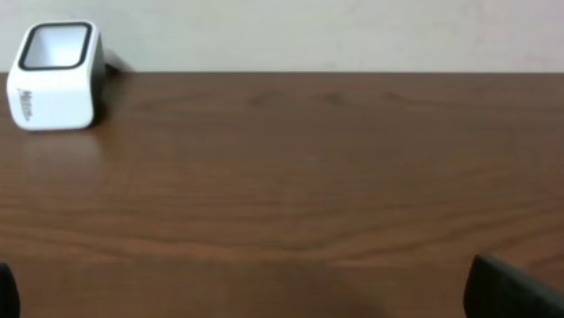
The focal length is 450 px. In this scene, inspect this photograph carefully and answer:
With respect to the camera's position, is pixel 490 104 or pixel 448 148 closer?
pixel 448 148

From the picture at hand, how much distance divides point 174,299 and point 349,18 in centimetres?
42.5

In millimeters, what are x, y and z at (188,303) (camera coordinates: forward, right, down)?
(286, -61, 93)

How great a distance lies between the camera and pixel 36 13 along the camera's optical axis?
0.542 meters

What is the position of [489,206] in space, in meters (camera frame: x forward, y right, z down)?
(0.382, 0.167, 0.038)

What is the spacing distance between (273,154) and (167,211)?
0.123m

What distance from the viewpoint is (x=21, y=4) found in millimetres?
534

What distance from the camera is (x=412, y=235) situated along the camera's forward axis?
34.9cm

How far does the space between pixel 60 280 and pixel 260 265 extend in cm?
13.9

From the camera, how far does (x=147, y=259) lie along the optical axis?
31.5 centimetres

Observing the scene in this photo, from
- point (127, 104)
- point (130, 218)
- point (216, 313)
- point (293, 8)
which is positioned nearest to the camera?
point (216, 313)

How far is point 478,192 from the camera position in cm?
39.7

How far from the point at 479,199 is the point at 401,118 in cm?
14.2

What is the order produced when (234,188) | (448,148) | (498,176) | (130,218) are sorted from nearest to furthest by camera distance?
(130,218) < (234,188) < (498,176) < (448,148)

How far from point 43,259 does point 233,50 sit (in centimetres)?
37.1

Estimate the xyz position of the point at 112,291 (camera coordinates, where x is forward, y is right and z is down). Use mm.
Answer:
(290, -113, 88)

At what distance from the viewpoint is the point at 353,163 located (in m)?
0.426

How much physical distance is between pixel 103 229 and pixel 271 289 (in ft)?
0.464

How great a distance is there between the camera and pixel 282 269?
0.315 meters

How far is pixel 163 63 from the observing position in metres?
0.592

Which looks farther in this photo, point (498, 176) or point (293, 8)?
point (293, 8)

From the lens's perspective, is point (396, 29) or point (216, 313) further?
point (396, 29)

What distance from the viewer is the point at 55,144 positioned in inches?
17.08
